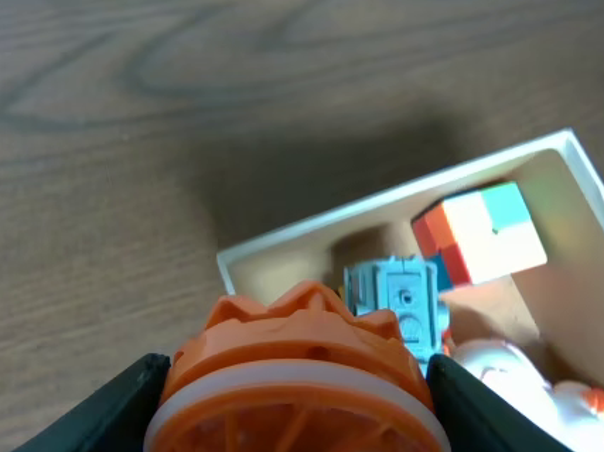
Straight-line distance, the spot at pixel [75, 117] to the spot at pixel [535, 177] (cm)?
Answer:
28.8
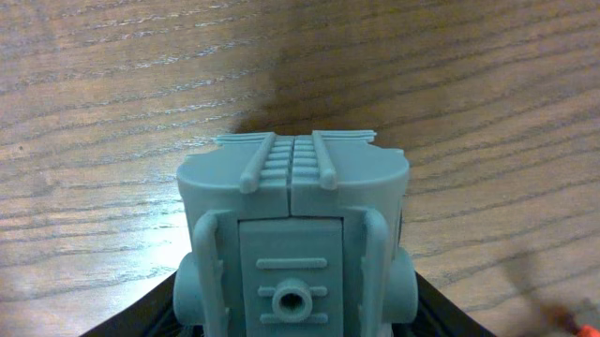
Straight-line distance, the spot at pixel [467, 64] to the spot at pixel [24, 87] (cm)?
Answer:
16.3
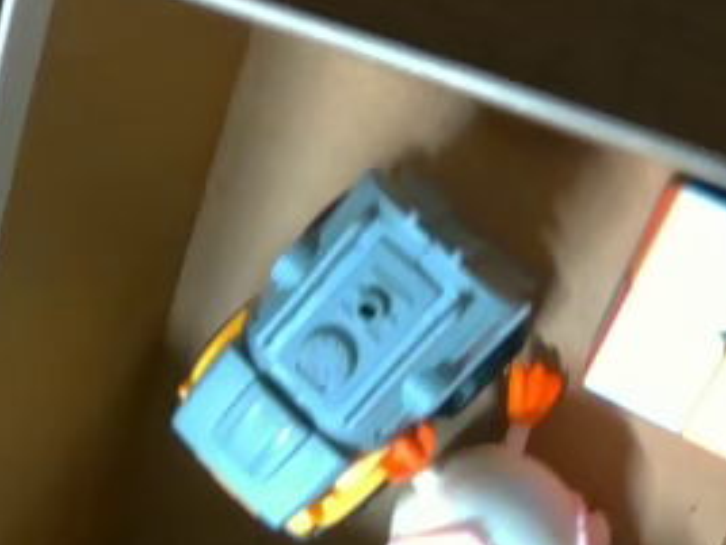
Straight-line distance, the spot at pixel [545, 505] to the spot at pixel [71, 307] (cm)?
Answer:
13.1
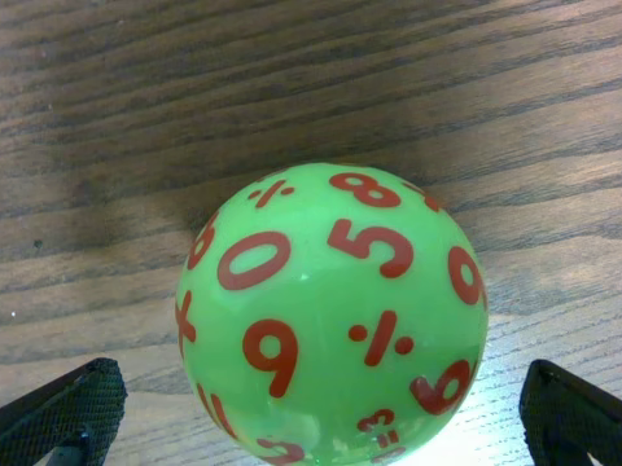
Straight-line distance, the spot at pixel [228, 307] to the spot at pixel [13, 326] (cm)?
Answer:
10.1
